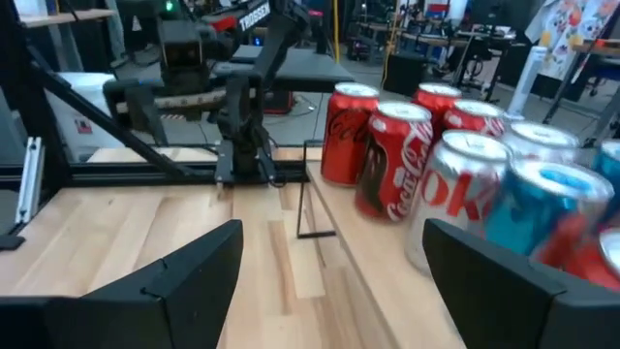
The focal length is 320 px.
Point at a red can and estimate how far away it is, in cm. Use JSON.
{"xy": [354, 100], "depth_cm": 35.8}
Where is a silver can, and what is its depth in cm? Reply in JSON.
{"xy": [537, 141], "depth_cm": 27.3}
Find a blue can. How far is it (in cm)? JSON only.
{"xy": [549, 190], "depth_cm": 17.2}
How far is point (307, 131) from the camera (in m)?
3.154
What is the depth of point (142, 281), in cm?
6.4
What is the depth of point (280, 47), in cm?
64.1
